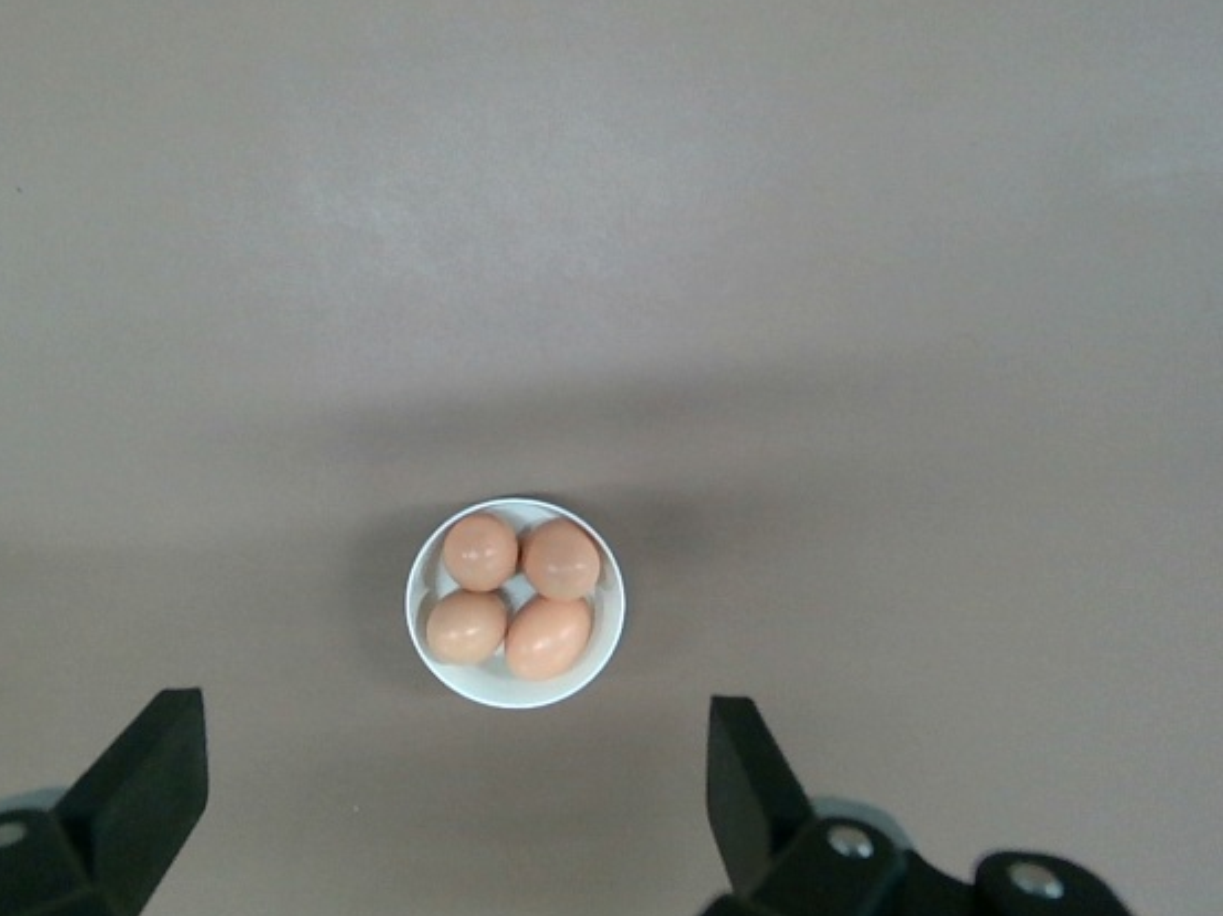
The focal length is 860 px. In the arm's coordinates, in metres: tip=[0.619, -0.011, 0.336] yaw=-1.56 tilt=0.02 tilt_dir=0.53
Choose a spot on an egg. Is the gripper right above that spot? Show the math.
Egg: at (547, 640)
Spot straight below the gripper: (503, 448)
Offset right in the image ≈ 0.023 m
Offset up in the image ≈ -0.099 m
Image right, in the arm's axes = (cos(yaw), sin(yaw)) = (cos(-1.56), sin(-1.56)) = (0.011, -1.000)
Image up, in the arm's axes = (-sin(yaw), cos(yaw)) = (1.000, 0.011)
Move = offset right * image right + offset up * image up = 0.023 * (0.011, -1.000) + (-0.099) * (1.000, 0.011) = (-0.099, -0.024) m
New position = tip + move = (0.619, -0.011) + (-0.099, -0.024) = (0.520, -0.035) m
Length of the move = sqrt((-0.099)^2 + (-0.024)^2) = 0.102 m
Lined up (within 0.02 m)? 0.102 >= 0.02, so no
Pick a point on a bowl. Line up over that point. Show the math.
Bowl: at (487, 684)
Spot straight below the gripper: (503, 448)
Offset right in the image ≈ -0.010 m
Offset up in the image ≈ -0.130 m
Image right, in the arm's axes = (cos(yaw), sin(yaw)) = (cos(-1.56), sin(-1.56)) = (0.011, -1.000)
Image up, in the arm's axes = (-sin(yaw), cos(yaw)) = (1.000, 0.011)
Move = offset right * image right + offset up * image up = -0.010 * (0.011, -1.000) + (-0.130) * (1.000, 0.011) = (-0.130, 0.009) m
New position = tip + move = (0.619, -0.011) + (-0.130, 0.009) = (0.489, -0.002) m
Length of the move = sqrt((-0.130)^2 + 0.009^2) = 0.130 m
Already lined up (within 0.02 m)? 0.130 >= 0.02, so no
